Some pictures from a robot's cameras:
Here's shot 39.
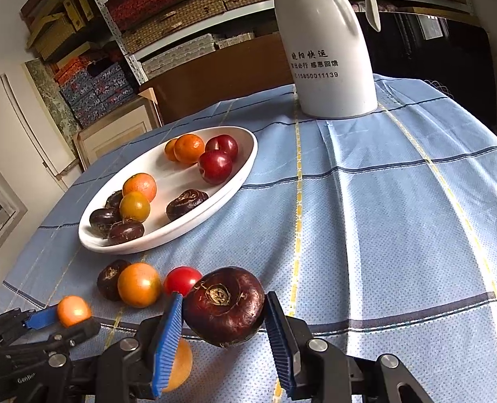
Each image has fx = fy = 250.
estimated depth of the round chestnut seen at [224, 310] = 10.4 centimeters
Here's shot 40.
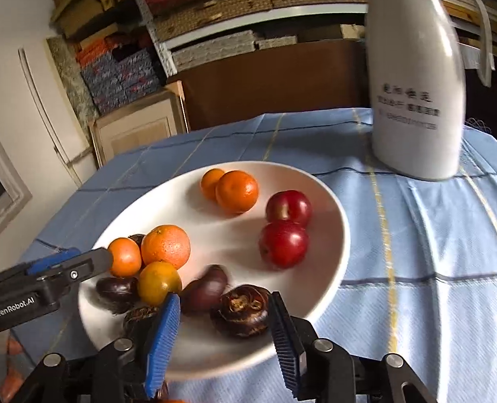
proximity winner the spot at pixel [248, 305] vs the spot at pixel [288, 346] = the spot at pixel [288, 346]
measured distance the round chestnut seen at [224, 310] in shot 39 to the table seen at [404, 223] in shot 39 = 15.8 centimeters
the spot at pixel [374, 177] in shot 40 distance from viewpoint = 28.4 centimeters
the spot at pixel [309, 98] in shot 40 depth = 98.8 centimeters
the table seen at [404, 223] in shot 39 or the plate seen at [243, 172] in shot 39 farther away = the plate
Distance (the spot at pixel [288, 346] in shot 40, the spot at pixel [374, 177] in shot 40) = 27.1 centimeters
